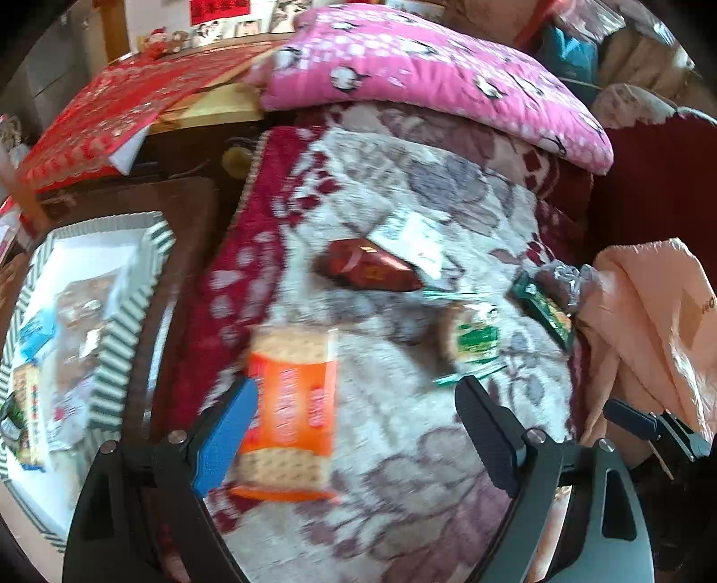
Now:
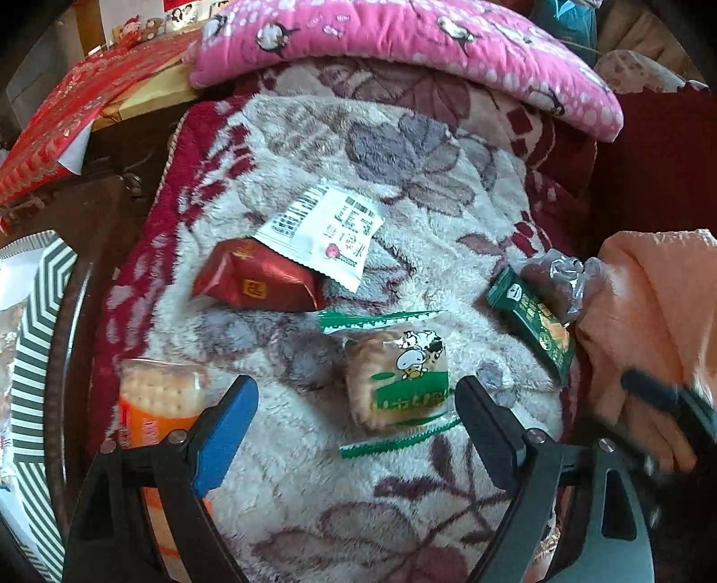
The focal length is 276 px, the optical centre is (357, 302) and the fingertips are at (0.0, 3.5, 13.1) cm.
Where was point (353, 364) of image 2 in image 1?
[444, 321]
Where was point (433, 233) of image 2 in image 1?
[474, 247]
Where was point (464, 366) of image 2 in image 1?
[504, 332]
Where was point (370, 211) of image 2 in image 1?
[436, 229]
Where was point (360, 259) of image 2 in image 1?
[438, 260]
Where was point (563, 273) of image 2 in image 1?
[564, 276]
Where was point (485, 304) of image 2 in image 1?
[512, 296]
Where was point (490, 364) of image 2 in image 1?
[520, 333]
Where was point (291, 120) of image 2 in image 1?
[363, 153]
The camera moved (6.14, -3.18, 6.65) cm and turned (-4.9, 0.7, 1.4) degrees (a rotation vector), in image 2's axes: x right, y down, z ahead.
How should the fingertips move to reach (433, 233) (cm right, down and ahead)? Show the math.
Same point in image 1: (474, 247)
Lens distortion: too large to triangulate
Depth by eye ≈ 19.8 cm
Right of the camera ≈ 5.7 cm
Down from the camera ≈ -5.1 cm
From the fingertips = (right, down, depth) - fingertips = (5.7, -5.1, 19.8) - (0.0, 3.5, 13.1) = (5.7, -8.6, 6.7) cm
Is that point where the fingertips would close? no
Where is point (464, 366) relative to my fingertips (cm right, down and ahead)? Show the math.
Same point in image 1: (504, 332)
Lens distortion: large, but it has little effect on this depth
Corrected for the turn = (504, 332) rotated by (4.9, -0.7, -1.4) degrees = (499, 305)
Disparity in y = 305 - 366 = -61 px
Pixels from centre = 305 - 302 = 3 px
Depth = (focal length * move down - pixels from centre * move ahead) / disparity = (276 * (-3.18) - 3 * 6.65) / (-61) = (-877.68 - 19.95) / (-61) = -897.63 / (-61) = 14.7 cm
Right of the camera ≈ 6.2 cm
Down from the camera ≈ 3.7 cm
From the fingertips = (right, down, depth) - fingertips = (6.2, 3.7, 14.7) - (0.0, 3.5, 13.1) = (6.2, 0.2, 1.6) cm
Is that point where the fingertips would close? no
